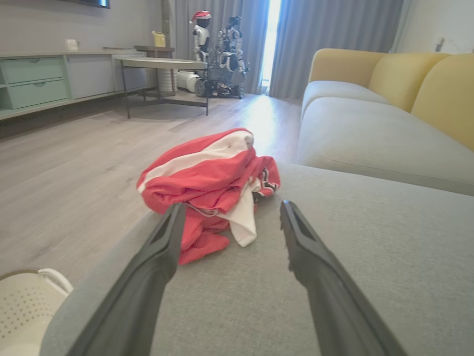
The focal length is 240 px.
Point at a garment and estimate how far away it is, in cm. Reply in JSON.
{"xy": [209, 174], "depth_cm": 28.6}
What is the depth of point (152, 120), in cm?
207.5
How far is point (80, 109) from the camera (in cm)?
232.3
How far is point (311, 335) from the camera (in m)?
0.204
